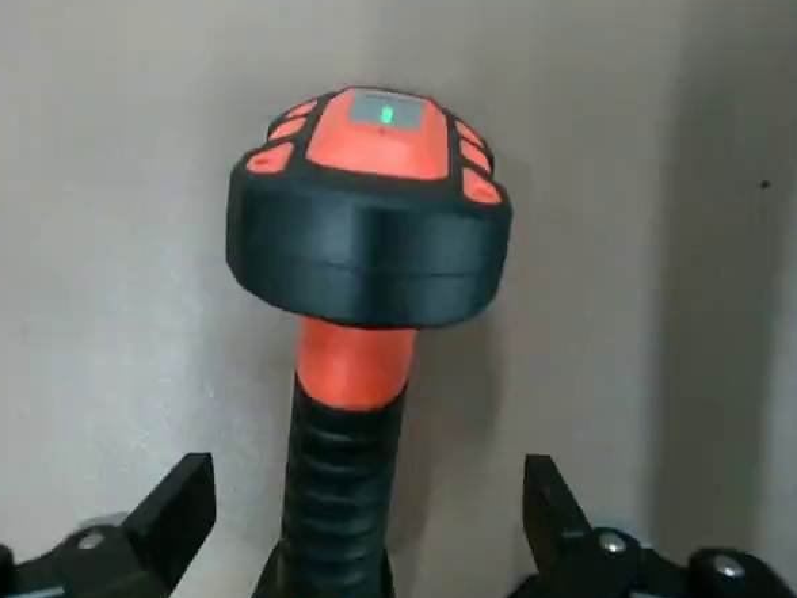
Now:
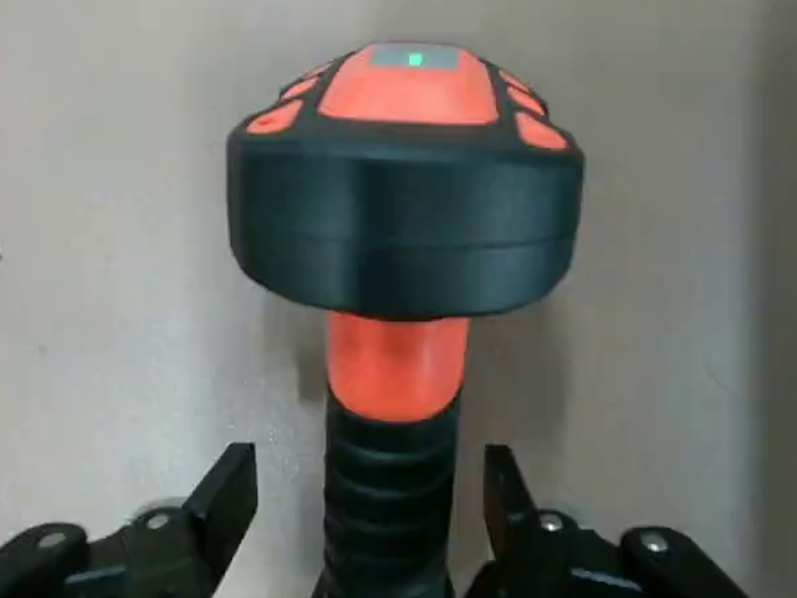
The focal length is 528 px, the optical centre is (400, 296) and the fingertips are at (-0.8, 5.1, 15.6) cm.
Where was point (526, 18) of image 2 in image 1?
[493, 64]
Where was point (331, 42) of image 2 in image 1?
[324, 75]
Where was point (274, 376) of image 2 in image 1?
[243, 369]
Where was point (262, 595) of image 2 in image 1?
[217, 571]
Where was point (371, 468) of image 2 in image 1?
[330, 448]
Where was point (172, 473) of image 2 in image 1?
[140, 454]
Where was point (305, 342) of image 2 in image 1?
[274, 341]
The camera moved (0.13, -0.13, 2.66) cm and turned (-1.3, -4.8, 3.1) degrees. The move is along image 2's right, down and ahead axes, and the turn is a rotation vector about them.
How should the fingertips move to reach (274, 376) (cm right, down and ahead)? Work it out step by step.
In image 1: (243, 369)
Lens distortion: small
Without the rotation = (243, 369) rotated by (1.3, 4.8, -3.1) degrees = (294, 362)
Disparity in x = 294 − 274 = 20 px
Pixels from centre = 294 − 400 = -106 px
Depth = (focal length × move right − pixels from centre × move ahead) ÷ disparity = (528 × 0.13 − (-106) × 2.66) ÷ 20 = (68.64 − (-281.96)) ÷ 20 = 350.6 ÷ 20 = 17.5 cm
Right of the camera = (x − centre x) × depth ÷ focal length = (274 − 400) × 17.5 ÷ 528 = -4.2 cm
Down from the camera = (y − centre y) × depth ÷ focal length = (376 − 296) × 17.5 ÷ 528 = 2.7 cm
From the fingertips = (right, down, depth) − fingertips = (-4.2, 2.7, 17.5) − (-0.8, 5.1, 15.6) = (-3.4, -2.4, 1.9) cm
Would the fingertips close on that exact spot? no
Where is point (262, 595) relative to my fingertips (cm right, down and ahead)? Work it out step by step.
In image 1: (217, 571)
Lens distortion: small
Without the rotation = (217, 571) rotated by (1.3, 4.8, -3.1) degrees = (281, 558)
Disparity in y = 558 − 595 = -37 px
Pixels from centre = 558 − 296 = 262 px
Depth = (focal length × move down − pixels from centre × move ahead) ÷ disparity = (528 × (-0.13) − 262 × 2.66) ÷ (-37) = (-68.64 − 696.92) ÷ (-37) = -765.56 ÷ (-37) = 20.7 cm
Right of the camera ≈ -5.5 cm
Down from the camera ≈ 11.9 cm
From the fingertips = (right, down, depth) − fingertips = (-5.5, 11.9, 20.7) − (-0.8, 5.1, 15.6) = (-4.7, 6.8, 5.1) cm
Would the fingertips close on that exact spot? no
